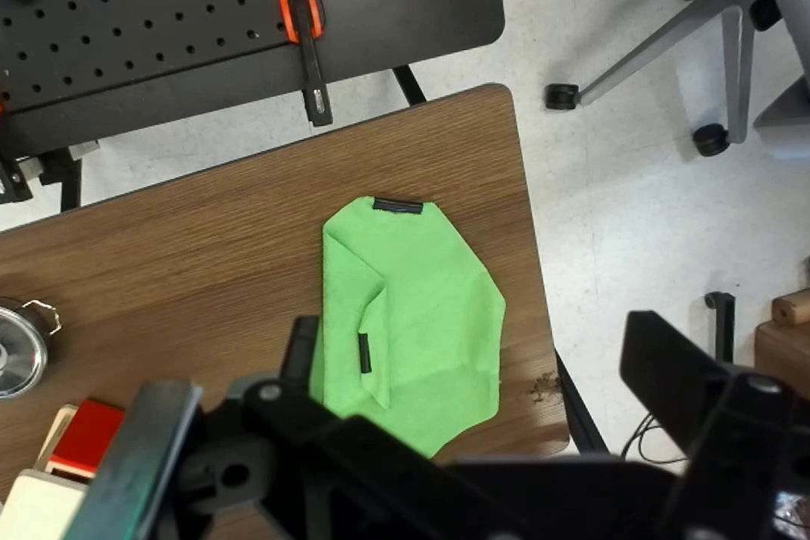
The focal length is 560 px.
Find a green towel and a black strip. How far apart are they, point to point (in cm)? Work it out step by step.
Green towel: pixel (413, 294), depth ≈ 57.5 cm
Black strip: pixel (362, 335), depth ≈ 57.7 cm
Offset in the image plane ≈ 6.8 cm
Depth offset = 57.7 - 57.5 = 0.2 cm
Distance = √(offset in the image plane² + depth offset²) = √(6.8² + 0.2²) = 6.8 cm
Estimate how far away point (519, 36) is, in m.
1.145
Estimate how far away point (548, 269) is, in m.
1.339
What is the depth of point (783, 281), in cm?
144.0
